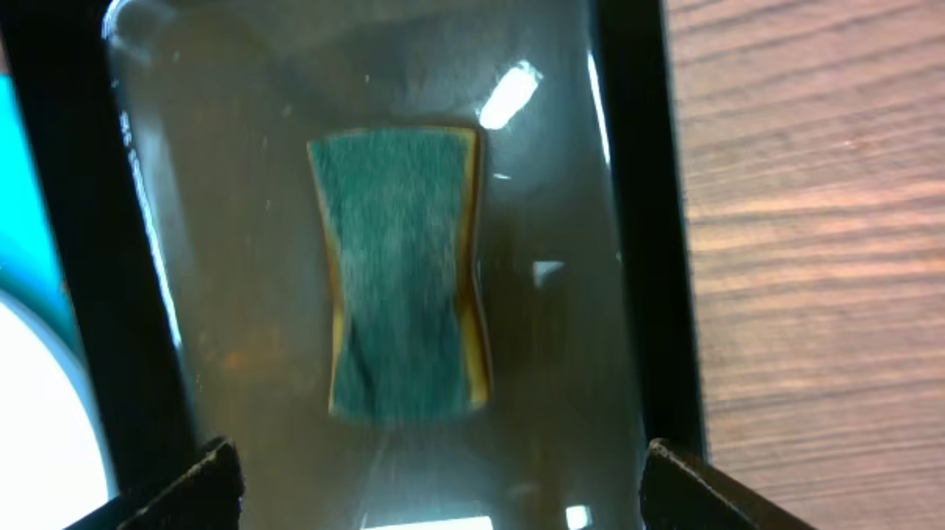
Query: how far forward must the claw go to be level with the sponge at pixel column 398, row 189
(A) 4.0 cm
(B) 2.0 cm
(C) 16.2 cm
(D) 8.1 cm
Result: D
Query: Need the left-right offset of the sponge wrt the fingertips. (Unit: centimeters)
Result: Left: 1.3 cm.
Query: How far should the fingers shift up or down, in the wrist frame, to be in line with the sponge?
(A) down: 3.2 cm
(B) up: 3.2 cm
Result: B
